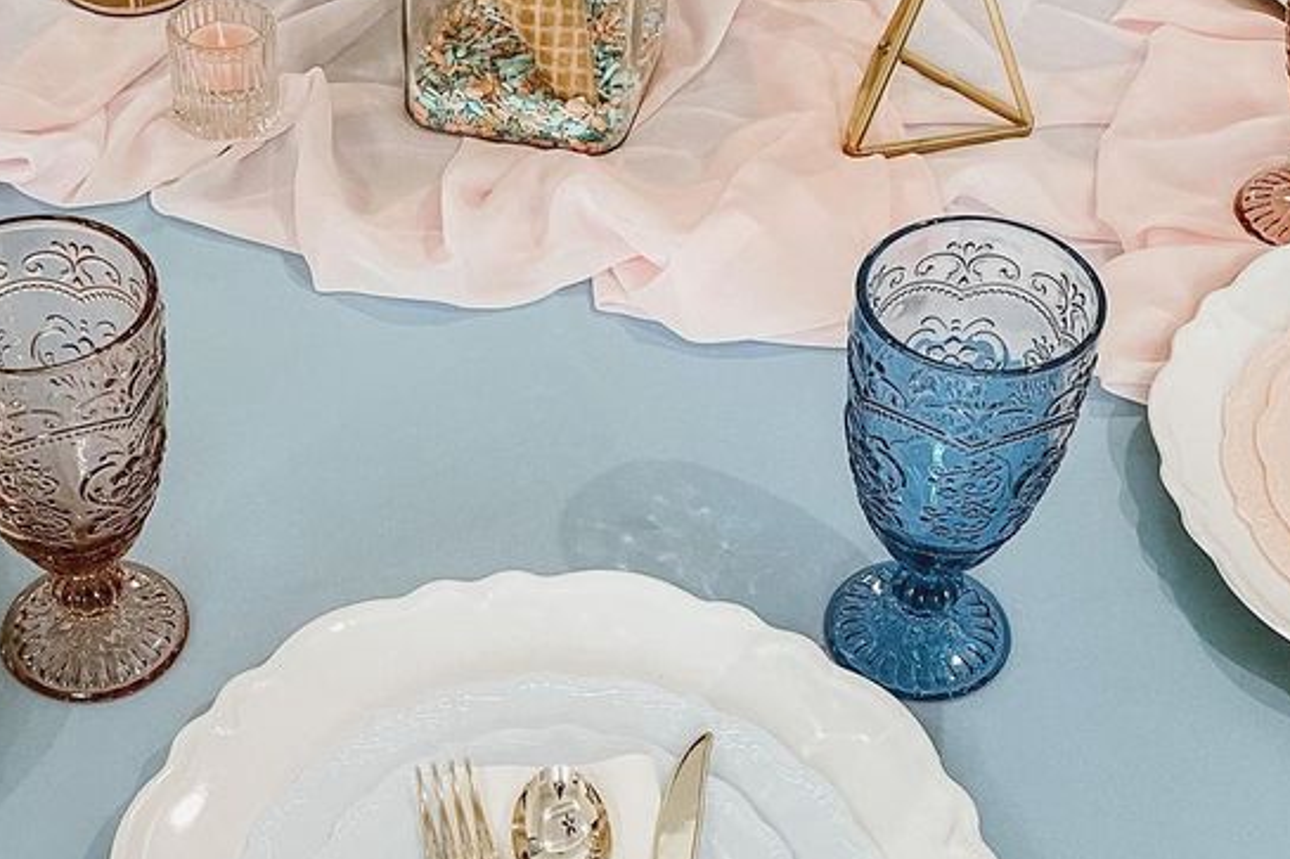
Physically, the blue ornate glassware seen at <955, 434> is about 0.18 m in length.
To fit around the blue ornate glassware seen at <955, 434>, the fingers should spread 0.08 m.
